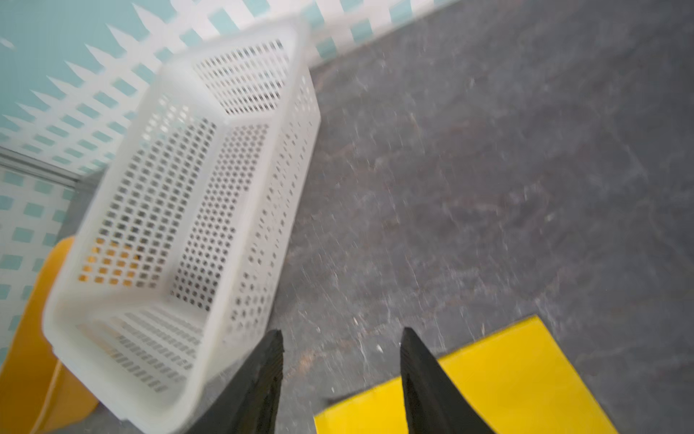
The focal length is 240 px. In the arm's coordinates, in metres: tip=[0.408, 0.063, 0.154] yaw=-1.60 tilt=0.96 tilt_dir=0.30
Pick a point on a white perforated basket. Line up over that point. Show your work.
White perforated basket: pixel (160, 303)
Where the gripper would land: (404, 333)
Offset right in the picture ≈ -0.324 m
Offset up in the picture ≈ 0.033 m
Picture right, in the arm's axes = (cos(yaw), sin(yaw)) = (cos(-1.60), sin(-1.60)) = (-0.029, -1.000)
Picture up, in the arm's axes = (-sin(yaw), cos(yaw)) = (1.000, -0.029)
Move = offset right × picture right + offset up × picture up = -0.324 × (-0.029, -1.000) + 0.033 × (1.000, -0.029) = (0.042, 0.323) m
Goal = tip + move = (0.408, 0.063) + (0.042, 0.323) = (0.450, 0.386) m
Distance to move = √(0.042² + 0.323²) = 0.326 m
Lined up already (within 0.02 m)? 0.326 ≥ 0.02, so no
